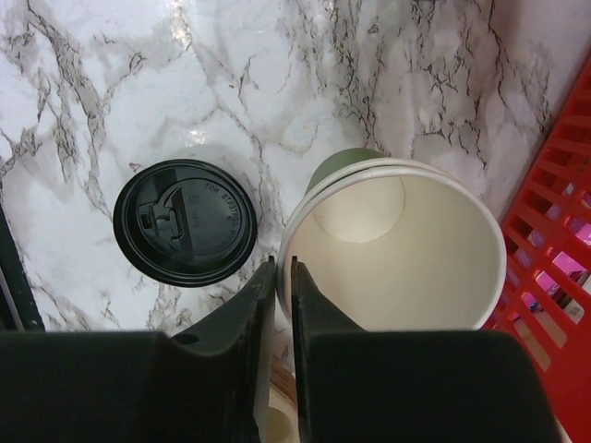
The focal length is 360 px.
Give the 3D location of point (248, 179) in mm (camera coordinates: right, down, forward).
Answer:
(-35, -31, 258)

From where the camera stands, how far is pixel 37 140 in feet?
0.825

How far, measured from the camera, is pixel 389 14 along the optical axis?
219mm

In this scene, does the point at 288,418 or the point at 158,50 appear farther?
the point at 288,418

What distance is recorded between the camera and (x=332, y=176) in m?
0.144

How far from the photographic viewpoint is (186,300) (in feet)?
0.967

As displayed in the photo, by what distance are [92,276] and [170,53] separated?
18.2 centimetres

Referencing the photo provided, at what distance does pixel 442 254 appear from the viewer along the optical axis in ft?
0.576

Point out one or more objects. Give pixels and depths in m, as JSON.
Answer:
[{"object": "loose black lid", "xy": [186, 222], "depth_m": 0.253}]

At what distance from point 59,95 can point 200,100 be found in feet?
0.314

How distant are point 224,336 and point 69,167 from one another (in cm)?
24.3

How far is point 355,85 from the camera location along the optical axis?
0.234m

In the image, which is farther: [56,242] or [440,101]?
[56,242]

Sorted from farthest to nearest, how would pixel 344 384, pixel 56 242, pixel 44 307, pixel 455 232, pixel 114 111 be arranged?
pixel 44 307
pixel 56 242
pixel 114 111
pixel 455 232
pixel 344 384

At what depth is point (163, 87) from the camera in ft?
0.777

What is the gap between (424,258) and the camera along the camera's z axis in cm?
18.5

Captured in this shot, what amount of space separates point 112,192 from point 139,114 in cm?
6.2

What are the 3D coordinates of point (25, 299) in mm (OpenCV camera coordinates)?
(-228, 64, 299)
